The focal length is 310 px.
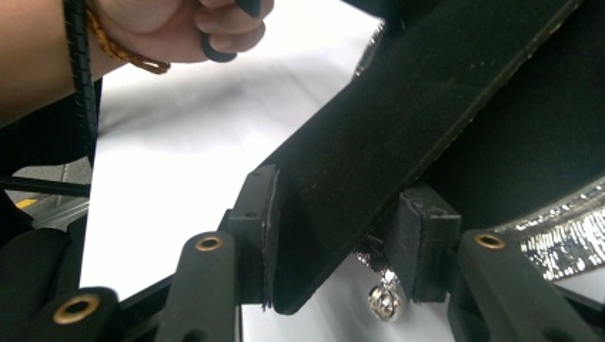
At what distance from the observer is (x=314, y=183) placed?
0.10 m

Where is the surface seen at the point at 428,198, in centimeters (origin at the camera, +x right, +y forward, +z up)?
(3.2, 7.9, -0.7)

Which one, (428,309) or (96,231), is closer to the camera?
(428,309)

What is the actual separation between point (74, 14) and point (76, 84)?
0.05 metres

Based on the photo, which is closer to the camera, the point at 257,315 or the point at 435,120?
the point at 435,120

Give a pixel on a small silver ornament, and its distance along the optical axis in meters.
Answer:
[384, 299], 0.093 meters

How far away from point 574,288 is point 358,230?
0.07m

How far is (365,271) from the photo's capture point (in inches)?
5.01

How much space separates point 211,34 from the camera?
202mm

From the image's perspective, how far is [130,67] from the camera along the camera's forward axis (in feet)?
1.06

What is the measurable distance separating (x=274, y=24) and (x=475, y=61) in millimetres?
261

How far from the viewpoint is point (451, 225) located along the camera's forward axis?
70mm

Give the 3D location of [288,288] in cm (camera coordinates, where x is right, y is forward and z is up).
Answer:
(-0.3, 8.7, -3.3)

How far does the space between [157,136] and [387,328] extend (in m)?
0.20

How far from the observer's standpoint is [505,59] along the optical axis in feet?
0.30

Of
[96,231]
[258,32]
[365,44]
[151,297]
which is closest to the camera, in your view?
[151,297]

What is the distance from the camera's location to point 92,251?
165 millimetres

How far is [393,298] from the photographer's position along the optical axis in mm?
93
